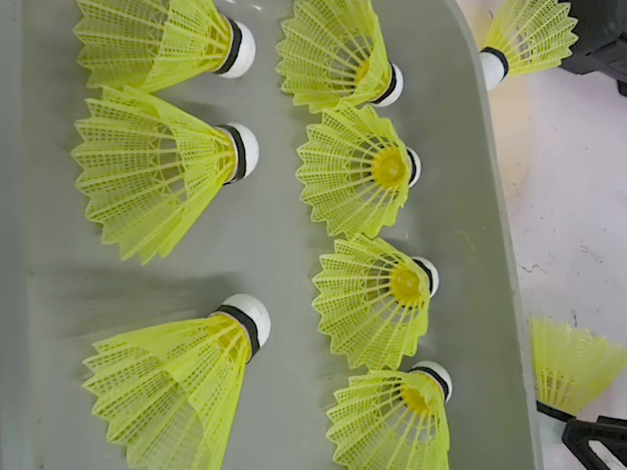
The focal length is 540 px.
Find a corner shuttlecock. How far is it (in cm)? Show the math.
Position in the image: (334, 68)
Opposite edges: (281, 76), (380, 33)
Size in the image = √((380 - 281)² + (76 - 33)²) = 108 px
True size ≈ 5.7 cm
Depth = focal length × true size / size in the image = 540 × 5.7 / 108 = 28.5 cm
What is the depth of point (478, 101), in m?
0.30
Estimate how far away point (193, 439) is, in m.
0.20
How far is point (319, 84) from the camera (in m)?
0.29
